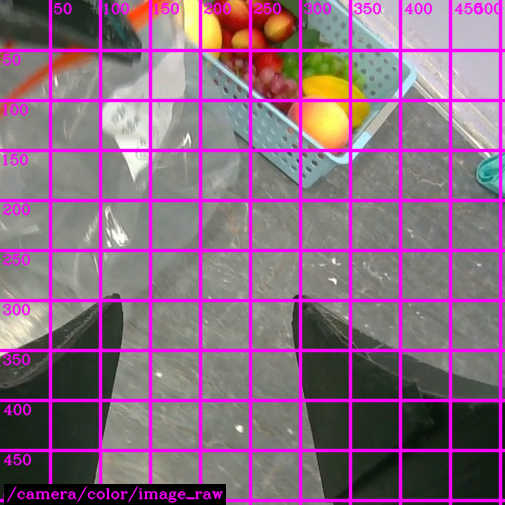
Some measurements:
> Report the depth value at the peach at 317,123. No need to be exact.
47 cm
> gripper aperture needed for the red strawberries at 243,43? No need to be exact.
4 cm
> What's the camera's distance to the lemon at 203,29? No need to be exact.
48 cm
